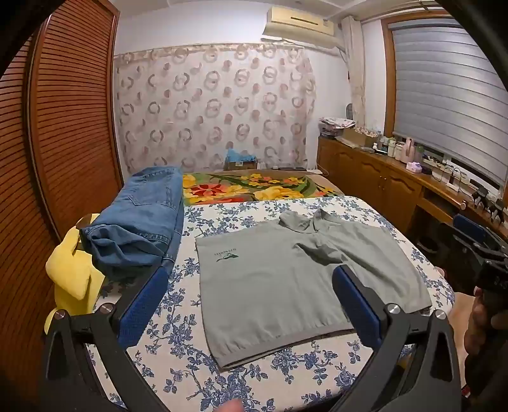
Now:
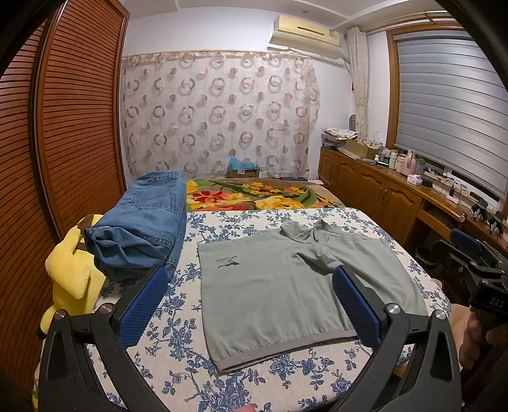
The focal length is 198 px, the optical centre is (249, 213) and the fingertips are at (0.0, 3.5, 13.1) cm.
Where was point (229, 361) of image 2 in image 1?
[230, 357]
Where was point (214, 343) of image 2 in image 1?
[214, 339]
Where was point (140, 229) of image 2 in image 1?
[136, 226]
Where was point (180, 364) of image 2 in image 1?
[181, 361]
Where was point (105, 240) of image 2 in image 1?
[101, 239]
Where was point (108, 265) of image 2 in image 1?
[106, 264]
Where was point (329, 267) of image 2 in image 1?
[330, 257]
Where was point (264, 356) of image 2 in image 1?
[266, 351]
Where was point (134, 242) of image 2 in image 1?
[131, 240]
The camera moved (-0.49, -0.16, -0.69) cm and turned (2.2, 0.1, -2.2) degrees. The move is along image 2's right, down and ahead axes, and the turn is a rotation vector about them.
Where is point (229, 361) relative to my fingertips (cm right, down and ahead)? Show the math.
Match in image 1: (230, 357)
Lens distortion: too large to triangulate
Depth by eye ≈ 17.7 cm
Right of the camera ≈ -2.3 cm
Down from the camera ≈ 16.9 cm
From the fingertips = (right, down, depth) - fingertips = (-2.3, 16.9, 17.7) - (0.0, 3.5, 13.1) = (-2.3, 13.4, 4.6) cm
Between the fingers? no
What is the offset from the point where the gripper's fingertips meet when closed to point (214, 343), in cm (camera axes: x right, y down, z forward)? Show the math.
Match in image 1: (214, 339)
Lens distortion: too large to triangulate
Depth by eye ≈ 20.1 cm
Right of the camera ≈ -4.3 cm
Down from the camera ≈ 16.0 cm
From the fingertips = (right, down, depth) - fingertips = (-4.3, 16.0, 20.1) - (0.0, 3.5, 13.1) = (-4.3, 12.5, 7.0) cm
Between the fingers? no
